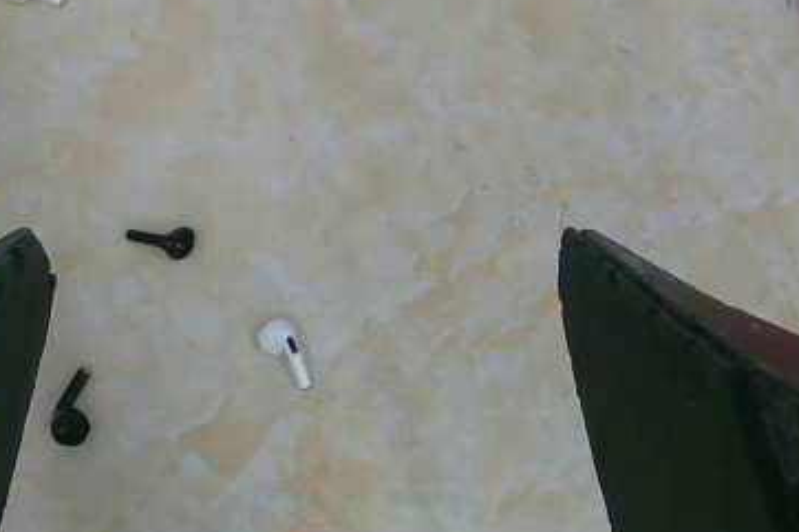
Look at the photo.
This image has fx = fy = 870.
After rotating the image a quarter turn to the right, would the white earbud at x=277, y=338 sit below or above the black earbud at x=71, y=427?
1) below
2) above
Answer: 1)
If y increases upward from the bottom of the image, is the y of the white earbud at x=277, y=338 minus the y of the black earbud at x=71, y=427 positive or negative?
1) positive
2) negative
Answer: 1)
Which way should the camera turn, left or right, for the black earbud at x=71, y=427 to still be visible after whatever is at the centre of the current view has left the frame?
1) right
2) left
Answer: 2)
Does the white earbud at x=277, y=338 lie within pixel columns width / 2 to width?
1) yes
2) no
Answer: 2)
